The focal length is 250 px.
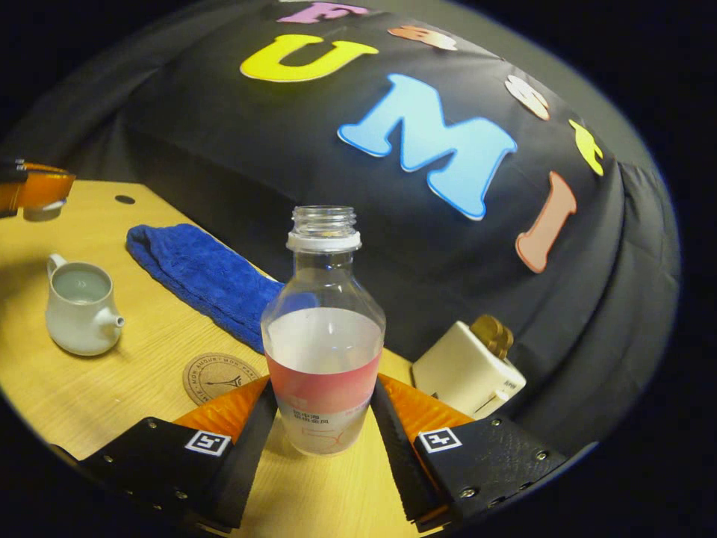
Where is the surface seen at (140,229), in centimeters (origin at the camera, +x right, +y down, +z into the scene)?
(-33.0, -7.4, 24.9)

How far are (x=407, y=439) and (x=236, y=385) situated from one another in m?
0.183

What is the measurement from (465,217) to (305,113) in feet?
1.376

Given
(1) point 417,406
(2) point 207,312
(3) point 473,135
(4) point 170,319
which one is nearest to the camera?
(1) point 417,406

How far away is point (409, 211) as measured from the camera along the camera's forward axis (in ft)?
1.461

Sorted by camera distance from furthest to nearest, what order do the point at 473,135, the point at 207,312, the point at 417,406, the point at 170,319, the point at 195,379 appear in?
the point at 473,135 > the point at 207,312 > the point at 170,319 > the point at 195,379 > the point at 417,406

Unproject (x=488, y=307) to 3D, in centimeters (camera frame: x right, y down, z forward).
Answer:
(29.5, 9.3, 47.3)

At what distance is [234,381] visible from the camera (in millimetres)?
182

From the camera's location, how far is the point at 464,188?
434 millimetres

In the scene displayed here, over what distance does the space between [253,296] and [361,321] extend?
0.255m

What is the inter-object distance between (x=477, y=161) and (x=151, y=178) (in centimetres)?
81.3

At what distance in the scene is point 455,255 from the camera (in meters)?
0.458

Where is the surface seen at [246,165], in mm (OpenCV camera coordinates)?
(-235, -261, 436)

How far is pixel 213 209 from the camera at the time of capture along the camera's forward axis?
1.514 ft

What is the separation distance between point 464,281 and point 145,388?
53.6 cm

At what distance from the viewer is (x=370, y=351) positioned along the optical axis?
88mm

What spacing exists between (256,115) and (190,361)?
567 mm

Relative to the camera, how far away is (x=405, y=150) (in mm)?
422

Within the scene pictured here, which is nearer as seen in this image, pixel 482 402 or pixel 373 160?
pixel 482 402

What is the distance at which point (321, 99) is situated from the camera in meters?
0.400

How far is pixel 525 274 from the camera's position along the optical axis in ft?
1.509

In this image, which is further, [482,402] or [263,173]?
[263,173]
